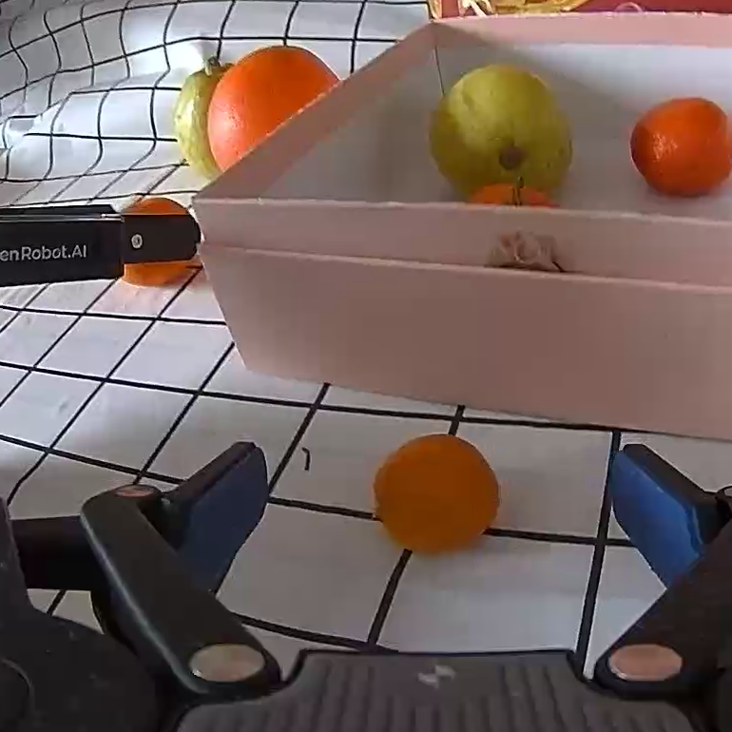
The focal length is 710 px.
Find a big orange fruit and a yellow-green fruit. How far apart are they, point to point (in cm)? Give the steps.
Big orange fruit: pixel (273, 82), depth ≈ 30.5 cm
Yellow-green fruit: pixel (500, 128), depth ≈ 26.8 cm
Difference across the image ≈ 10.3 cm
Depth difference = 30.5 − 26.8 = 3.7 cm
Distance = √(difference across the image² + depth difference²) = √(10.3² + 3.7²) = 10.9 cm
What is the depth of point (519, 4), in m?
0.344
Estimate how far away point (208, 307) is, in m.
0.286
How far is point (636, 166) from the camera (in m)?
0.294
